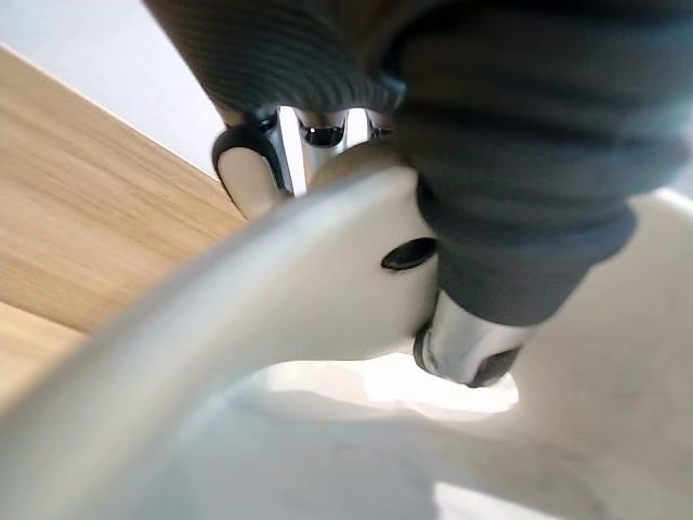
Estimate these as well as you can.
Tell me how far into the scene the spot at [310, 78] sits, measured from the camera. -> roughly 0.061 meters
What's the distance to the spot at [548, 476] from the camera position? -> roughly 0.115 meters
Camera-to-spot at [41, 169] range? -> roughly 0.084 meters
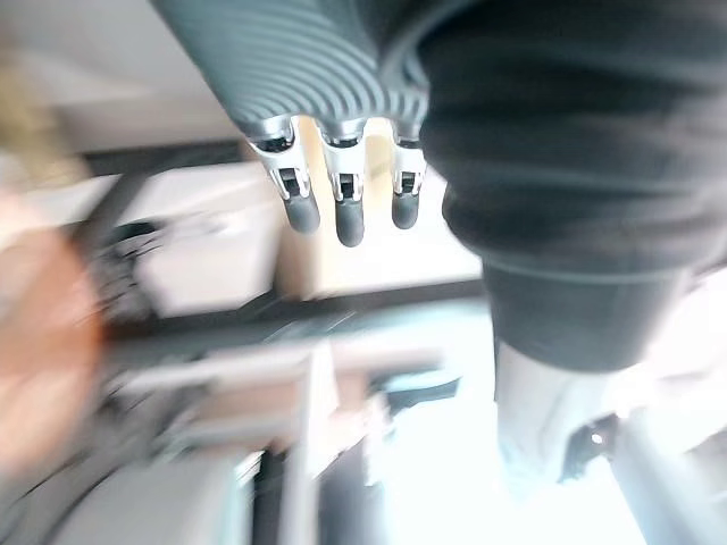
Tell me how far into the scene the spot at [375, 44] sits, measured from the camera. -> roughly 0.049 meters
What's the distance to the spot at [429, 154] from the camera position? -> roughly 0.070 meters
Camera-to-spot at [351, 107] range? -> roughly 0.067 meters
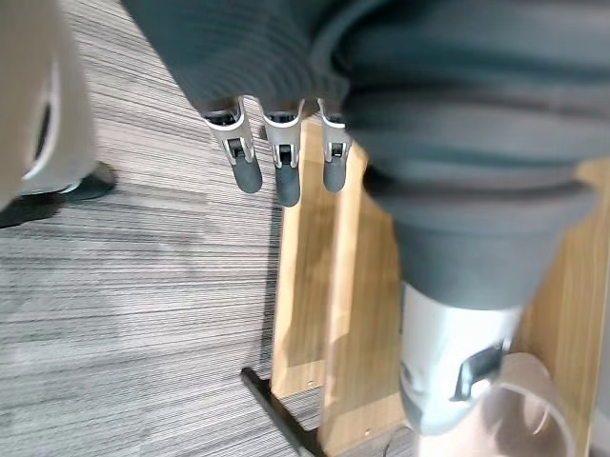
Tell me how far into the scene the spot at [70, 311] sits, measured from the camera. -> roughly 0.448 meters
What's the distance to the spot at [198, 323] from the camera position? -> roughly 0.559 meters
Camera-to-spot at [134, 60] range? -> roughly 0.474 meters
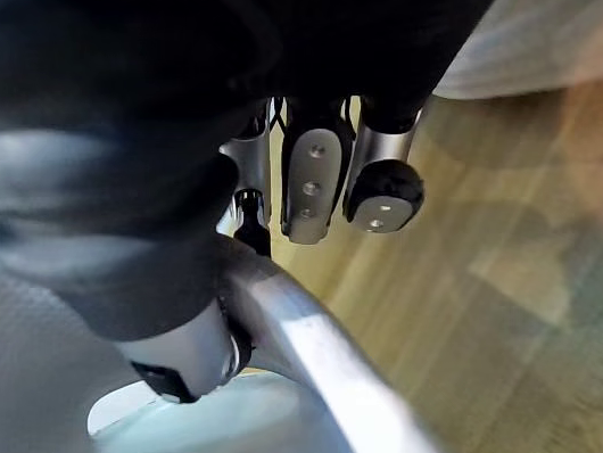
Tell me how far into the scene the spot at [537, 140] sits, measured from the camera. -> roughly 0.123 meters
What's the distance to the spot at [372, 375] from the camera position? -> roughly 0.073 meters
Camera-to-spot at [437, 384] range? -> roughly 0.128 meters
